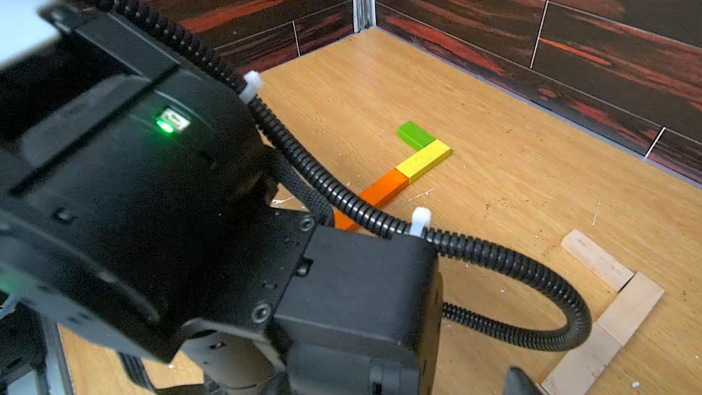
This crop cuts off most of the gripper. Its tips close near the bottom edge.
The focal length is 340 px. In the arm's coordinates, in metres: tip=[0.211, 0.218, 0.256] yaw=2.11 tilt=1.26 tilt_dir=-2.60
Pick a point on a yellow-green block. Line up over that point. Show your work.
Yellow-green block: pixel (436, 152)
Spot straight below the gripper: below the image
Offset right in the image ≈ 0.068 m
Offset up in the image ≈ 0.381 m
Image right, in the arm's axes = (cos(yaw), sin(yaw)) = (cos(2.11), sin(2.11)) = (-0.513, 0.858)
Image up, in the arm's axes = (-sin(yaw), cos(yaw)) = (-0.858, -0.513)
Move = offset right * image right + offset up * image up = 0.068 * (-0.513, 0.858) + 0.381 * (-0.858, -0.513) = (-0.362, -0.137) m
New position = tip + move = (0.211, 0.218) + (-0.362, -0.137) = (-0.151, 0.081) m
Distance to move = sqrt((-0.362)^2 + (-0.137)^2) = 0.387 m
Lined up before the move (within 0.02 m)? 0.387 >= 0.02, so no
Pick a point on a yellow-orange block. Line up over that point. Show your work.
Yellow-orange block: pixel (388, 188)
Spot straight below the gripper: below the image
Offset right in the image ≈ -0.003 m
Offset up in the image ≈ 0.308 m
Image right, in the arm's axes = (cos(yaw), sin(yaw)) = (cos(2.11), sin(2.11)) = (-0.513, 0.858)
Image up, in the arm's axes = (-sin(yaw), cos(yaw)) = (-0.858, -0.513)
Move = offset right * image right + offset up * image up = -0.003 * (-0.513, 0.858) + 0.308 * (-0.858, -0.513) = (-0.263, -0.161) m
New position = tip + move = (0.211, 0.218) + (-0.263, -0.161) = (-0.052, 0.057) m
Distance to move = sqrt((-0.263)^2 + (-0.161)^2) = 0.308 m
Lined up before the move (within 0.02 m)? 0.308 >= 0.02, so no
